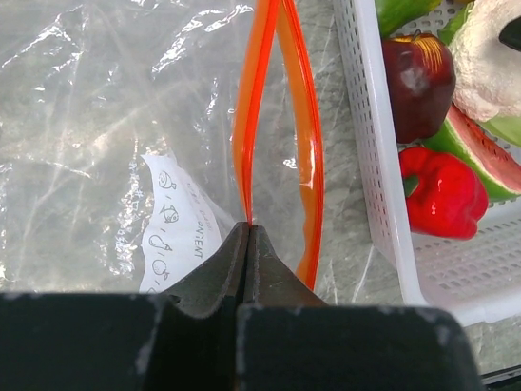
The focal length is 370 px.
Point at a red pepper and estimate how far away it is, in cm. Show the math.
Position in the image: (446, 205)
Edge pixels: (439, 153), (452, 237)
Size in the image = √((452 - 439)² + (237 - 153)²) = 85 px
True size ≈ 6.7 cm
Depth = focal length · true size / size in the image = 370 · 6.7 / 85 = 29.2 cm
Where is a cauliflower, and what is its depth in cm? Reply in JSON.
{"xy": [501, 81], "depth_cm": 30.0}
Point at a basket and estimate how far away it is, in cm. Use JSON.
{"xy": [511, 269], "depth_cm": 30.3}
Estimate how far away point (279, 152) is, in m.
0.328
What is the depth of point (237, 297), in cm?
7.9
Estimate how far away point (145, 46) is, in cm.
29.6
